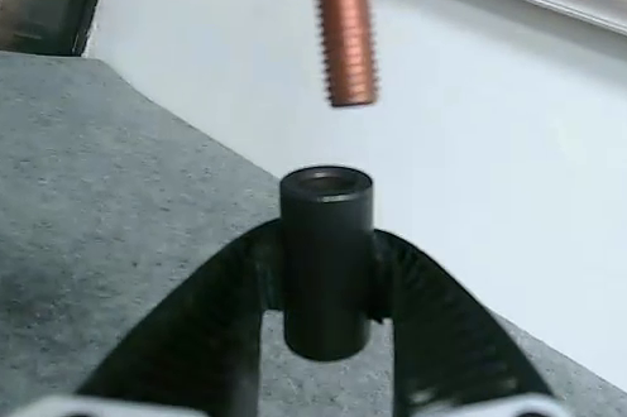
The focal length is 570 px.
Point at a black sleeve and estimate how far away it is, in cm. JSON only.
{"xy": [328, 255], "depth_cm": 11.3}
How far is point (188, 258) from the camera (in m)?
0.36
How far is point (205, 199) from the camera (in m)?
0.44
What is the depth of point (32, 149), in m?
0.41
